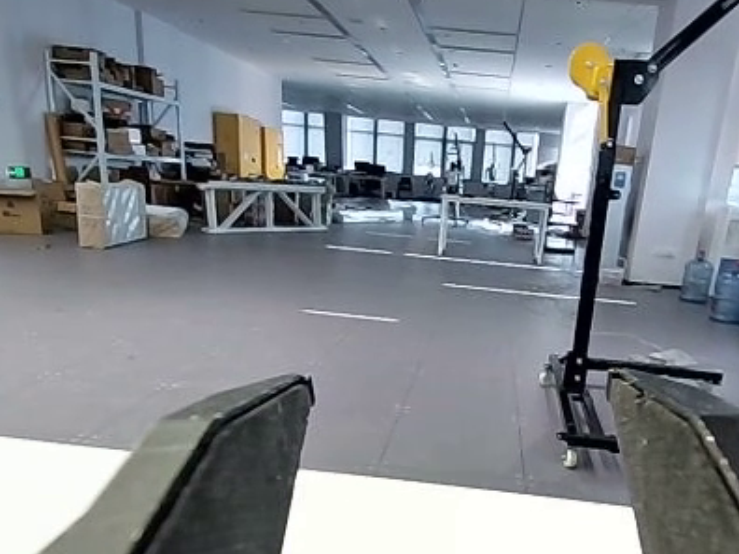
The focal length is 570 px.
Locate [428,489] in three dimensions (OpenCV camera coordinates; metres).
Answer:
(0.039, 0.144, 0.368)

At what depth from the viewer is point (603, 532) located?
32.1 cm

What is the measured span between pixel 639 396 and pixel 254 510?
2.30 inches

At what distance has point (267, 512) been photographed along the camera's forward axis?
0.081 metres

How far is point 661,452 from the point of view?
7.2cm

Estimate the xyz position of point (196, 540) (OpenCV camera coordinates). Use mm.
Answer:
(-19, 29, 63)

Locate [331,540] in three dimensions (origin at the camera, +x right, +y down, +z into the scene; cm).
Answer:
(-2.3, 15.2, 31.6)

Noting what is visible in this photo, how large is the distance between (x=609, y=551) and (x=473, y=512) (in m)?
0.086

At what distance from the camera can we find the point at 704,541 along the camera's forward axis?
0.059 m

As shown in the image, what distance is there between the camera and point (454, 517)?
33.6 cm

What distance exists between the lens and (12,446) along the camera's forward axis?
424mm

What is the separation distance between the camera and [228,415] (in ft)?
0.244

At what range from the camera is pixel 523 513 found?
0.340 metres

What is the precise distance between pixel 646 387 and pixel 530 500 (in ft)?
1.021

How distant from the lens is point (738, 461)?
0.058 metres
